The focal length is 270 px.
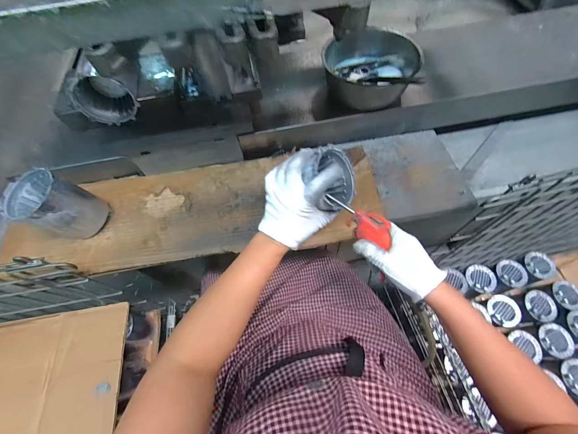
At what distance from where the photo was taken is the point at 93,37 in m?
0.287

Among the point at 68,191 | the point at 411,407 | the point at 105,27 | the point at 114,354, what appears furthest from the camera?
the point at 114,354

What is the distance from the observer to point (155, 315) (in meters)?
0.708

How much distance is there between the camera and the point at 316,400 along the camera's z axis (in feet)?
0.893

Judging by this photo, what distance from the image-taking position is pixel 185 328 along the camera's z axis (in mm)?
322

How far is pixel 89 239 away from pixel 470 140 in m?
0.864

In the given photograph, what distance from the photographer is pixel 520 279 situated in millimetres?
827

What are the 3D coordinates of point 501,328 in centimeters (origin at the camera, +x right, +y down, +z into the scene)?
(61.4, 32.2, 77.4)

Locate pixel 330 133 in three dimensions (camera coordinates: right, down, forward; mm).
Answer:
(92, -186, 595)

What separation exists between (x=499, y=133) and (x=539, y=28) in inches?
10.30

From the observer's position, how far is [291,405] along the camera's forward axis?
268 millimetres

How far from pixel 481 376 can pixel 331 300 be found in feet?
0.924

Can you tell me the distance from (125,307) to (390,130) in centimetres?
70.5

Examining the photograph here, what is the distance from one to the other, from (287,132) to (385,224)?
31.1 centimetres

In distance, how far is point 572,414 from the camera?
28.1 cm

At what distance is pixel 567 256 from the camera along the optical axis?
1.074 meters

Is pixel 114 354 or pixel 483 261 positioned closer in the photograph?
pixel 114 354

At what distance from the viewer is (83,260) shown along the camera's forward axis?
48.4 cm

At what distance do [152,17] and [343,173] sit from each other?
0.317 metres

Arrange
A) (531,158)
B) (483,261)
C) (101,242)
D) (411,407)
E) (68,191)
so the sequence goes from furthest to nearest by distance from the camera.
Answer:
(483,261), (531,158), (101,242), (68,191), (411,407)

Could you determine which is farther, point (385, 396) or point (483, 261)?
point (483, 261)

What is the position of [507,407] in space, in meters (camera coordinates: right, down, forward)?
(0.250, 0.218, 0.306)
